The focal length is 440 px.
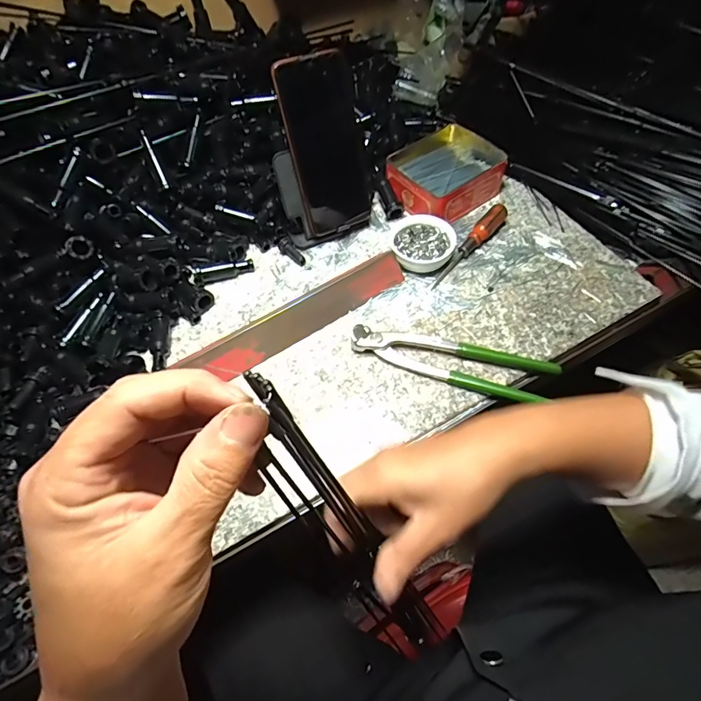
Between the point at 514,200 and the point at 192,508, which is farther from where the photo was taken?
the point at 514,200

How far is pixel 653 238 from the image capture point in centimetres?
48.9

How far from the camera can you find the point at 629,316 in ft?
1.507

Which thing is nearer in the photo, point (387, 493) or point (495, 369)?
point (387, 493)

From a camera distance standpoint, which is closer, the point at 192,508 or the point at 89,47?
the point at 192,508

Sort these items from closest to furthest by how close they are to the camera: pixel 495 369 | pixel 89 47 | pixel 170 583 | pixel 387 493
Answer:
1. pixel 170 583
2. pixel 387 493
3. pixel 495 369
4. pixel 89 47

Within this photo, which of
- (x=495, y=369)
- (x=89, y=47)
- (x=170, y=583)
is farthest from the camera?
(x=89, y=47)

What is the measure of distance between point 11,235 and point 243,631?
46.5 centimetres

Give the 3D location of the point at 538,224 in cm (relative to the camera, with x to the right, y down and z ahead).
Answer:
(23.1, -15.4, 53.0)

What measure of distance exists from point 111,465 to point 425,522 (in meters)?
0.178

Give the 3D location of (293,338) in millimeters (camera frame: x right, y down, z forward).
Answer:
(-58, -13, 448)

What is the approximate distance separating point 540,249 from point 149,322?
443 mm

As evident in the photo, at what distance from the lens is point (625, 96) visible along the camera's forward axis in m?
0.538

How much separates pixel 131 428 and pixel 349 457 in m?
0.258

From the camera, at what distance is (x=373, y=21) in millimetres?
702

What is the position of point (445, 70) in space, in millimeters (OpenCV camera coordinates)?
(159, -466, 732)

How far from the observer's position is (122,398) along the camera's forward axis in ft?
0.470

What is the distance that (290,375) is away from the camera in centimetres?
43.0

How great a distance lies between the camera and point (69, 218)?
18.43 inches

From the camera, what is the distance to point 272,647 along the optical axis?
43.9 centimetres

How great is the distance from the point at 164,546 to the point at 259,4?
72.0 cm

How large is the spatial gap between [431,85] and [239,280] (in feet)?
1.380

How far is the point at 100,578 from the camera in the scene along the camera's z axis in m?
0.134
